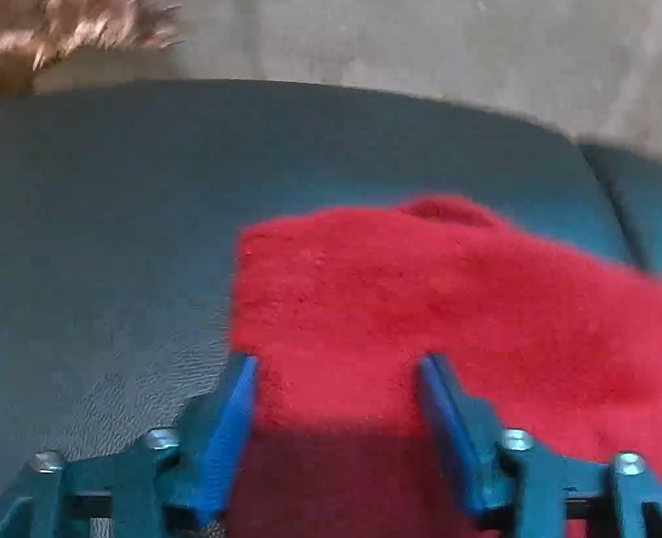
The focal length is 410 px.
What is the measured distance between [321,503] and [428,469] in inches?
1.36

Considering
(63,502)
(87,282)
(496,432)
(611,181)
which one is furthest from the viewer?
(611,181)

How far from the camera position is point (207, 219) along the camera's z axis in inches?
7.95

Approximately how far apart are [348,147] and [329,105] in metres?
0.050

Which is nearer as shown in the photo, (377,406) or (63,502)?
(63,502)

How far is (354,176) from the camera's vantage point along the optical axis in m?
0.224

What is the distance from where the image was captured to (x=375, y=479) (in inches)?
4.41

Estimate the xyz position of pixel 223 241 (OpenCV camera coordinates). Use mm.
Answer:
(-53, -13, 195)

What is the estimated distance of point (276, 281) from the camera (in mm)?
146

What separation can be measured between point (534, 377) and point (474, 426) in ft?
0.193

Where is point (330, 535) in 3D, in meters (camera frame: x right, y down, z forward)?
(-0.001, 0.081, 0.103)

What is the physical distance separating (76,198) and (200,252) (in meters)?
0.097

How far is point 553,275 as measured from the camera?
140mm

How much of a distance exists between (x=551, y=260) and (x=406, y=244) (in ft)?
0.196

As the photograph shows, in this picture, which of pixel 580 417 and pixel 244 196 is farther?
pixel 244 196

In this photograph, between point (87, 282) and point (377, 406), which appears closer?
point (377, 406)

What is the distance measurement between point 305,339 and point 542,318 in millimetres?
86

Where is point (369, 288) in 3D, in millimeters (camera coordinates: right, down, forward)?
(13, 7, 141)

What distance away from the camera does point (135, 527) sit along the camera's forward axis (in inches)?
2.10

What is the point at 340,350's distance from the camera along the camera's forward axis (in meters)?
0.133

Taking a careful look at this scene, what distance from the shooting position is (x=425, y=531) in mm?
103

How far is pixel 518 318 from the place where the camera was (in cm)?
13.6

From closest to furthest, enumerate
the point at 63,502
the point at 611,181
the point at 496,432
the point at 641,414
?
1. the point at 63,502
2. the point at 496,432
3. the point at 641,414
4. the point at 611,181
